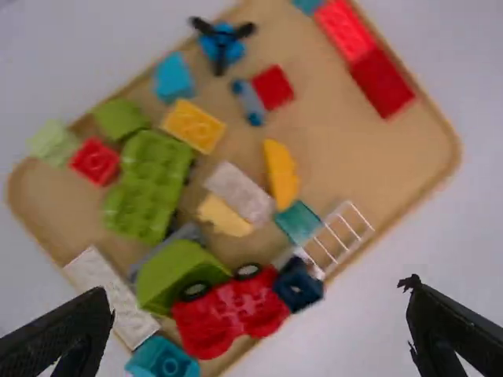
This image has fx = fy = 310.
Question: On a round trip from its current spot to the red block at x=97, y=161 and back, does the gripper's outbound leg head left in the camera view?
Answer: Yes

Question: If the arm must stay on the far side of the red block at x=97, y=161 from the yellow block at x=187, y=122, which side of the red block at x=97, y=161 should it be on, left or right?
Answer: Left

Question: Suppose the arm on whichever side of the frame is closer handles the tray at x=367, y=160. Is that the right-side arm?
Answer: Yes

